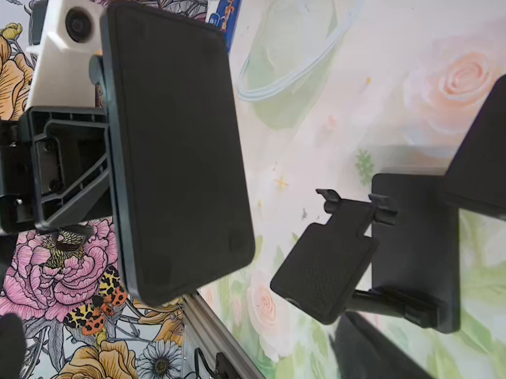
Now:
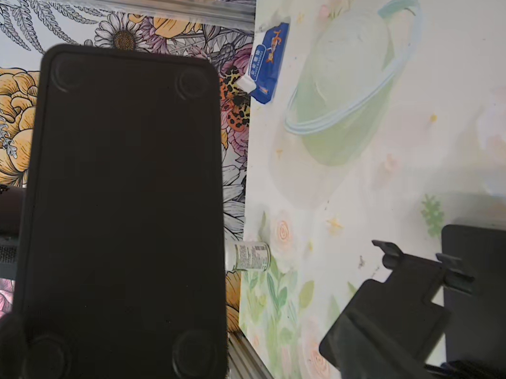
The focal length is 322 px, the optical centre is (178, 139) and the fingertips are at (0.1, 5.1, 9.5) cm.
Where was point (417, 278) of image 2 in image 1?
[352, 216]
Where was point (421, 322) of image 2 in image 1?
[355, 251]
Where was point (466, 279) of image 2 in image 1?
[391, 213]
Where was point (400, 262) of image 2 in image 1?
[339, 206]
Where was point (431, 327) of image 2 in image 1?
[363, 254]
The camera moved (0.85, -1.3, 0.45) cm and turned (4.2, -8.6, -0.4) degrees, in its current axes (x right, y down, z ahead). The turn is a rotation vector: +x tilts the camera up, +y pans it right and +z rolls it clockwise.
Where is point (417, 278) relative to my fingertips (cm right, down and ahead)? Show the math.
In image 1: (352, 216)
Lens distortion: small, but non-square pixels can throw off triangulation
Depth ≈ 22.4 cm
Right of the camera ≈ 16.7 cm
Down from the camera ≈ 9.0 cm
Offset = (right, down, depth) − fingertips = (16.7, 9.0, 22.4) − (0.1, 5.1, 9.5) = (16.6, 3.9, 12.9) cm
Between the fingers? no
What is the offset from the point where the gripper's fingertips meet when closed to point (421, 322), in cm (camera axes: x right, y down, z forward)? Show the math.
In image 1: (355, 251)
Lens distortion: small, but non-square pixels can throw off triangulation
Depth ≈ 20.1 cm
Right of the camera ≈ 15.2 cm
Down from the camera ≈ 10.6 cm
Offset = (right, down, depth) − fingertips = (15.2, 10.6, 20.1) − (0.1, 5.1, 9.5) = (15.1, 5.5, 10.6) cm
Between the fingers? no
